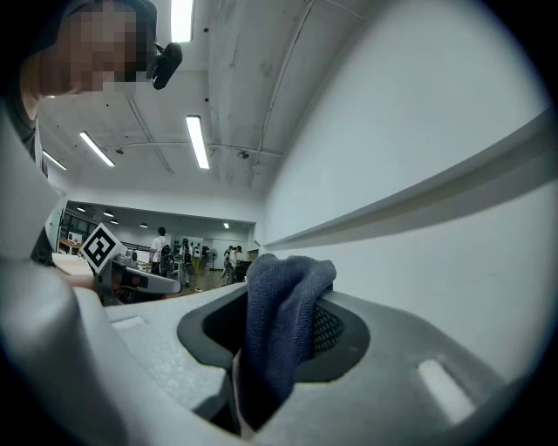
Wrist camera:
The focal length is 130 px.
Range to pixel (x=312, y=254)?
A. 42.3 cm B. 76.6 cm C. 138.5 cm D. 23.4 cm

C. 138.5 cm

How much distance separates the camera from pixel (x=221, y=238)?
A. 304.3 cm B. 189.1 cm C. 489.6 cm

C. 489.6 cm

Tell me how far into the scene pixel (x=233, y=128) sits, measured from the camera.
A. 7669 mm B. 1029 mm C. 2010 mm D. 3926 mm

C. 2010 mm

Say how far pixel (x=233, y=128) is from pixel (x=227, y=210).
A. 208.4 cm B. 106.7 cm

A. 208.4 cm

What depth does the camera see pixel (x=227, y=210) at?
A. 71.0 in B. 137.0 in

B. 137.0 in

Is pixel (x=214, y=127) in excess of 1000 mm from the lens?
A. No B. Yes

B. Yes

